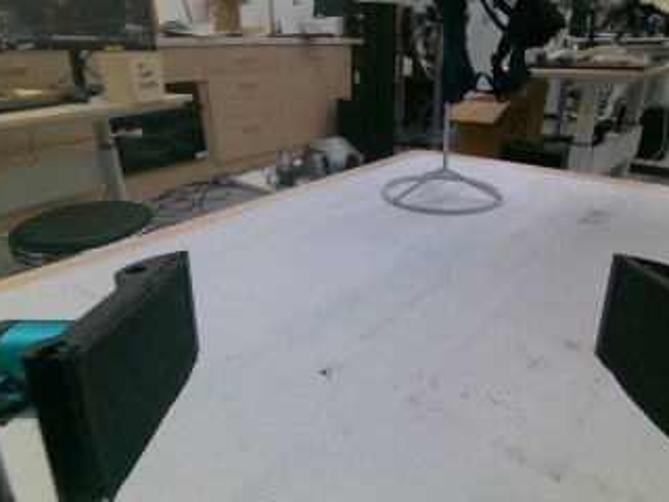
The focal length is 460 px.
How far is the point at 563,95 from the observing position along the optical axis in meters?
3.071

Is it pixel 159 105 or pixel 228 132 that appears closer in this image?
pixel 159 105

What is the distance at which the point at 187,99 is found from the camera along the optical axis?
163.9 cm

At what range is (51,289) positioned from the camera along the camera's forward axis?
0.347m

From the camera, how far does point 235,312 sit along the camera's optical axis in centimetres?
30.9

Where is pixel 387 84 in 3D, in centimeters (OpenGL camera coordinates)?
(22.7, 70.5, -191.5)

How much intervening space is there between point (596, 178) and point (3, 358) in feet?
2.128

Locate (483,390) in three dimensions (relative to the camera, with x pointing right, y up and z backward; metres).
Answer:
(0.077, -0.072, -0.231)

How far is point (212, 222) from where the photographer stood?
468mm

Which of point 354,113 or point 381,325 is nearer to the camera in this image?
point 381,325

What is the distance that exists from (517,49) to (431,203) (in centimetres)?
17.1

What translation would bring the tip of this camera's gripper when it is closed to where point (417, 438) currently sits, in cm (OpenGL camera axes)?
(2.4, -7.8, -9.1)

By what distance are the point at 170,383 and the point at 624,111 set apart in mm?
3135

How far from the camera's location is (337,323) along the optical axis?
0.956 ft

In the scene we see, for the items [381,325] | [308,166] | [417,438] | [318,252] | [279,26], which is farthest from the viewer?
[279,26]

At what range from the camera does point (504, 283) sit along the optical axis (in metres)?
0.331

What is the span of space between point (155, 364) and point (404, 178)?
1.728 ft

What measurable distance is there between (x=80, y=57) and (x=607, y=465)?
2.091 meters

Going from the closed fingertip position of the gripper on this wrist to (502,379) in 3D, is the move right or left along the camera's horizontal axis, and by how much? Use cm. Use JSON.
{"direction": "right", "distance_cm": 7.5}

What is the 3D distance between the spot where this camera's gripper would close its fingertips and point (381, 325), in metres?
0.180

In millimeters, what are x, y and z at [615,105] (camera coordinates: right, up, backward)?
(1697, 877, -2656)

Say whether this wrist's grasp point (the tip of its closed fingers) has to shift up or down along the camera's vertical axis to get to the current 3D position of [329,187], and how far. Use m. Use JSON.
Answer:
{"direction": "up", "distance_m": 0.085}

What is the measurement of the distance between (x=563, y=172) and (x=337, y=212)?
0.337 metres

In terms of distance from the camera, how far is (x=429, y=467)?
19.0cm

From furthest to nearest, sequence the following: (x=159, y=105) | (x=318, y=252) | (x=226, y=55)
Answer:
(x=226, y=55) → (x=159, y=105) → (x=318, y=252)

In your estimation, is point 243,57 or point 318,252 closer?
point 318,252

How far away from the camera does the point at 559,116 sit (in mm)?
3244
